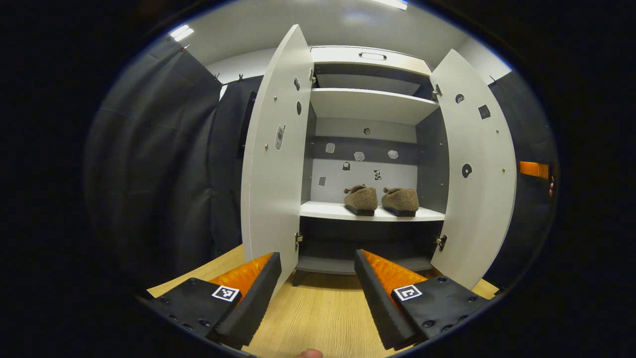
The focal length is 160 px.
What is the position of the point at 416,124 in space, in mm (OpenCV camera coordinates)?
(472, -313, 612)

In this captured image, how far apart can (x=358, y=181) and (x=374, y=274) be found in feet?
2.003

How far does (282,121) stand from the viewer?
0.270 m

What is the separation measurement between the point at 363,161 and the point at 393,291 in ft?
2.166

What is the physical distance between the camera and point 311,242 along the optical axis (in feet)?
2.234

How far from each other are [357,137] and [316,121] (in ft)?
0.713

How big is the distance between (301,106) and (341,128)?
14.14 inches

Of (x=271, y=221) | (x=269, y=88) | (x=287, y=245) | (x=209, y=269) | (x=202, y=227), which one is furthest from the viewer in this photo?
(x=202, y=227)

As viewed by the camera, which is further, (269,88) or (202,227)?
(202,227)

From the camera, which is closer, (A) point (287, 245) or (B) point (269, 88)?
(B) point (269, 88)

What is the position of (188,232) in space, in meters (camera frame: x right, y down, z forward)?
(-0.802, 0.359, 0.690)

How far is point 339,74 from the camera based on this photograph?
1.776 ft

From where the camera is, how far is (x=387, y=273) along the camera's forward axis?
9.4 cm

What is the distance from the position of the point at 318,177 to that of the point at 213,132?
2.698 feet

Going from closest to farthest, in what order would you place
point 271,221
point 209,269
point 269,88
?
1. point 269,88
2. point 271,221
3. point 209,269

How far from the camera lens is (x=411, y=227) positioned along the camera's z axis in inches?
25.95

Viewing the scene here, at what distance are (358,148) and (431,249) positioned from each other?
0.577 meters

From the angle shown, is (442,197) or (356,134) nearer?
(442,197)

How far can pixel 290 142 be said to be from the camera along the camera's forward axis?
0.326 m

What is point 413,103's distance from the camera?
1.452 feet

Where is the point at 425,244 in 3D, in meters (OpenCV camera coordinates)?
(0.429, 0.287, 0.479)

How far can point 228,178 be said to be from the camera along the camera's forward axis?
38.72 inches

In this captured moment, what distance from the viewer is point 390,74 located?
465 mm
